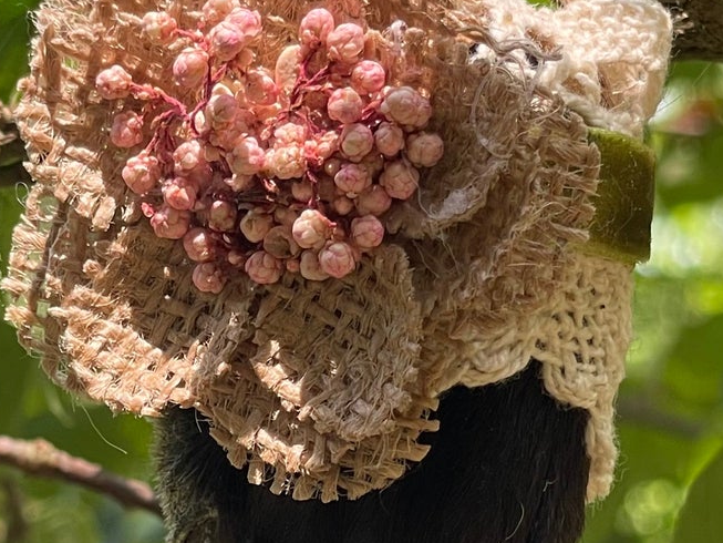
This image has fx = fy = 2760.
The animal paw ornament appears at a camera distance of 304 millimeters.
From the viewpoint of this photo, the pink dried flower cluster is 306 millimeters away.
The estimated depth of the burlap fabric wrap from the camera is 309 millimeters.
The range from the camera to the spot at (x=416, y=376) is 300 millimeters.
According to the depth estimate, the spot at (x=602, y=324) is 313 millimeters from the camera.
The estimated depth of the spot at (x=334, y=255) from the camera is 305 millimeters.
